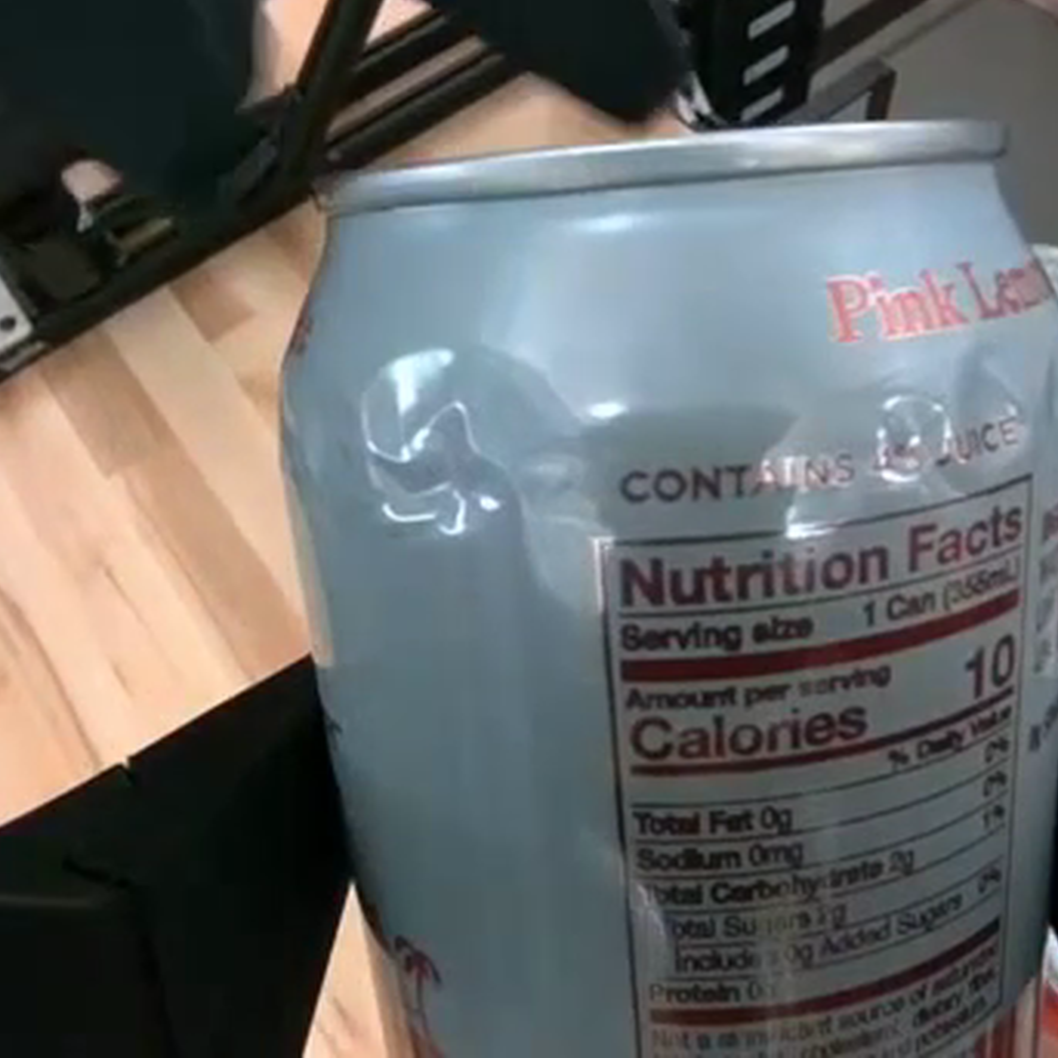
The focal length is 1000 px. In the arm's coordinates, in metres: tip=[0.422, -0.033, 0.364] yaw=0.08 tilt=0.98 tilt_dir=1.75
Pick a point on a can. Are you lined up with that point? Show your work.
Can: pixel (686, 377)
Going straight down, the gripper lands at: (681, 688)
Gap right in the image ≈ 0.004 m
Gap up in the image ≈ -0.003 m
Image right, in the arm's axes = (cos(yaw), sin(yaw)) = (cos(0.08), sin(0.08)) = (0.997, 0.080)
Image up, in the arm's axes = (-sin(yaw), cos(yaw)) = (-0.080, 0.997)
Move = gap right × image right + gap up × image up = 0.004 × (0.997, 0.080) + (-0.003) × (-0.080, 0.997) = (0.004, -0.003) m
Target = tip + move = (0.422, -0.033) + (0.004, -0.003) = (0.426, -0.036) m
Distance to move = √(0.004² + (-0.003)²) = 0.005 m
Lined up (within 0.02 m)? 0.005 < 0.02, so yes
